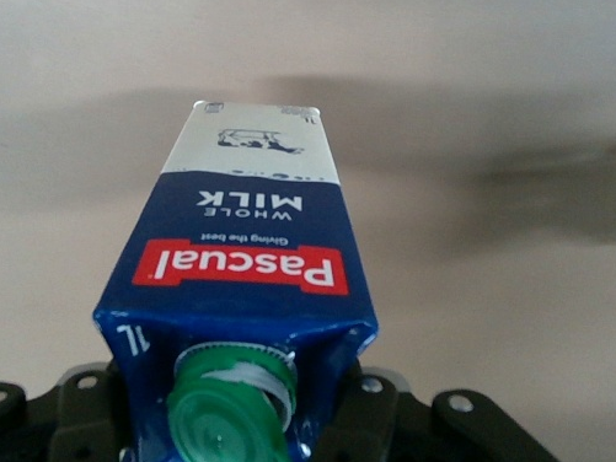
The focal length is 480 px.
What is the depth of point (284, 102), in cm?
39.6
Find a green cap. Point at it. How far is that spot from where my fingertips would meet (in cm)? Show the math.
Where the fingertips would meet: at (241, 357), depth ≈ 16.4 cm
Green cap: at (225, 406), depth ≈ 10.0 cm
Ahead = object depth - fingertip depth = 10.0 - 16.4 = -6.4 cm
Right of the fingertips ≈ 0.1 cm
Down from the fingertips ≈ -1.4 cm
Total distance = √(ahead² + right² + down²) = √((-6.4)² + 0.1² + (-1.4)²) = 6.6 cm
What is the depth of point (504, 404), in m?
0.55
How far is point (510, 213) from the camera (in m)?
0.44
